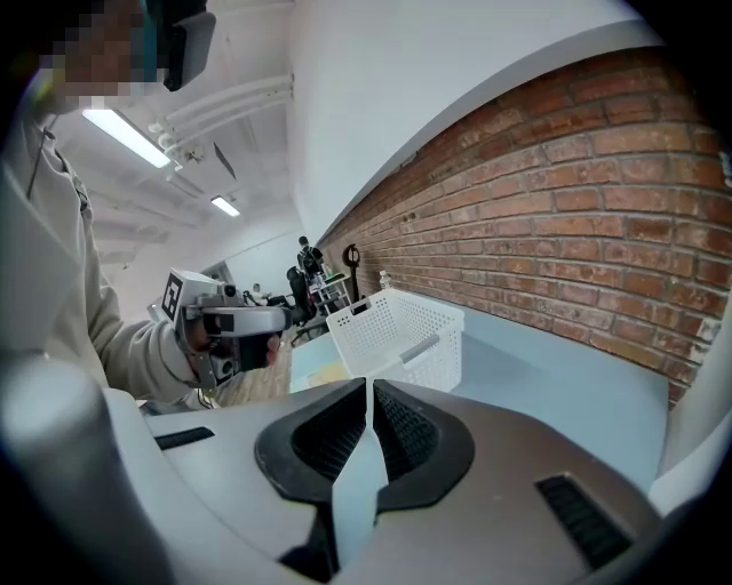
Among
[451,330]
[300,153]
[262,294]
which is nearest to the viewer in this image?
[451,330]

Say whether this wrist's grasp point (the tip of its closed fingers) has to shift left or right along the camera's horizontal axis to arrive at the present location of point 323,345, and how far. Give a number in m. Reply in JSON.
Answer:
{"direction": "left", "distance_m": 0.217}

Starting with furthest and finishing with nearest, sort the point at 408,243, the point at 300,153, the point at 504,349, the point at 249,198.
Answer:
the point at 249,198 > the point at 300,153 > the point at 408,243 > the point at 504,349

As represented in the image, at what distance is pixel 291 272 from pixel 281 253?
2362mm

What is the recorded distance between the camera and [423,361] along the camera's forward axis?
30.3 centimetres

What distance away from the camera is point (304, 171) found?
1.732m

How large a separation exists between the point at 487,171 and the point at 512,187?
9.0 cm

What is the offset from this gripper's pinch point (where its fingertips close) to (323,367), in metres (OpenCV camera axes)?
(-0.161, 0.221, 0.516)

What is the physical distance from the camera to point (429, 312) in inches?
16.97

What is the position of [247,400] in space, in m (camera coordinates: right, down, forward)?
(-1.485, 1.303, 1.700)

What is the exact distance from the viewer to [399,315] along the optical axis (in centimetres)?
61.7

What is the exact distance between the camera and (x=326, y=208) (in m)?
1.554

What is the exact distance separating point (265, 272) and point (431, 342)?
16.188 ft

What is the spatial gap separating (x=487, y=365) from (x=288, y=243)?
489.4 centimetres

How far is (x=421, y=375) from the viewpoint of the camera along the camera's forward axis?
1.034 ft

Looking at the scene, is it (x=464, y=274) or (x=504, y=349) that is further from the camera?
(x=464, y=274)

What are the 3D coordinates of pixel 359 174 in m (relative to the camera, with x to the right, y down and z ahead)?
(-0.036, -0.609, 0.757)

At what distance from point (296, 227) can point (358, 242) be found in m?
3.510

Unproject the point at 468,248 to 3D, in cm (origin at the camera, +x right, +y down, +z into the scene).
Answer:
(37.7, -17.7, 57.7)

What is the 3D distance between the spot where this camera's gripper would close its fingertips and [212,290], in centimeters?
23.6

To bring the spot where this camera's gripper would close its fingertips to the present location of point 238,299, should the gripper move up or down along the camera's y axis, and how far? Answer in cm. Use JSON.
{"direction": "up", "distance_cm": 4.7}

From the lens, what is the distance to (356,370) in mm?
573

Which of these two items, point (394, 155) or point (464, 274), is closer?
point (394, 155)

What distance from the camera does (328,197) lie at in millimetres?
1350

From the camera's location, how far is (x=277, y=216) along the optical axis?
4.042m

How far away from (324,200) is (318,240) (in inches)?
59.66
